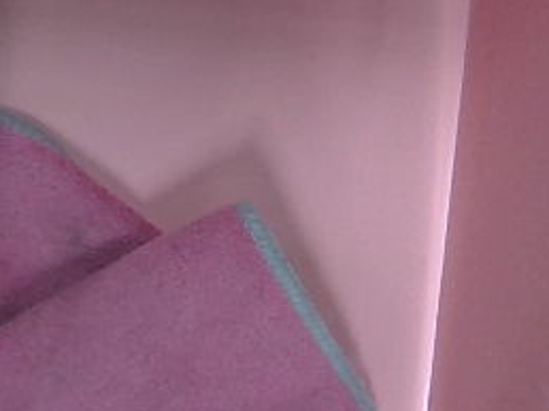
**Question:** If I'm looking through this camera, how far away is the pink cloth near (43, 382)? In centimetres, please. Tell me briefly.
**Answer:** From where the picture was taken, the pink cloth near (43, 382) is about 31.5 cm away.

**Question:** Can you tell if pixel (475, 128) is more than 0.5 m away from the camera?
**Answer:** No.

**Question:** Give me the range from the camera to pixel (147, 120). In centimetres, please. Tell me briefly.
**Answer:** The distance between the lens and pixel (147, 120) is 33.6 cm.

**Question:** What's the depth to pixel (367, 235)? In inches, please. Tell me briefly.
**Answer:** Pixel (367, 235) lies at roughly 13.9 in from the camera.

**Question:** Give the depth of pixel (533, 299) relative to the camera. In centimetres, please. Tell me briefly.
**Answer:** Pixel (533, 299) sits 30.1 cm from the camera.

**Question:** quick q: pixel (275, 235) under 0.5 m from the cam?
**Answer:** Yes.

